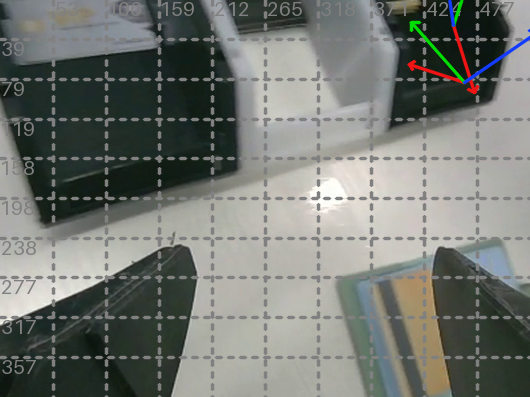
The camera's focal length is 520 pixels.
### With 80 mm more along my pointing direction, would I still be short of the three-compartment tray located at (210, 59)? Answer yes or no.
Yes

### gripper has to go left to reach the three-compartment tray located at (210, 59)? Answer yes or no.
Yes

